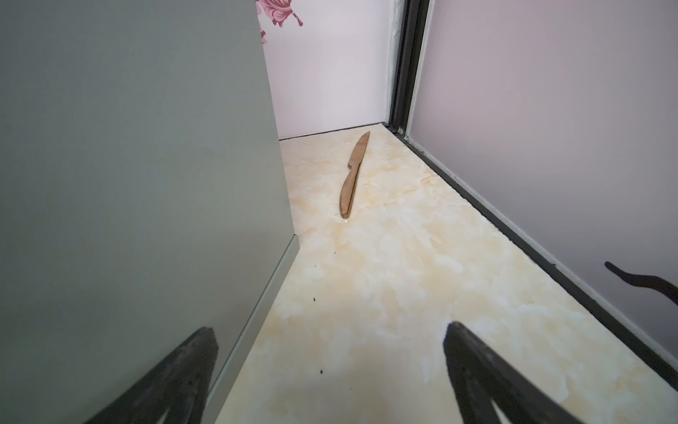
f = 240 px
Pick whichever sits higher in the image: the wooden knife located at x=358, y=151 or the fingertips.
the wooden knife located at x=358, y=151

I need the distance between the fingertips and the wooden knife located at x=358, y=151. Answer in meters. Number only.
0.324

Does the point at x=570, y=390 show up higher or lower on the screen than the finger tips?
lower

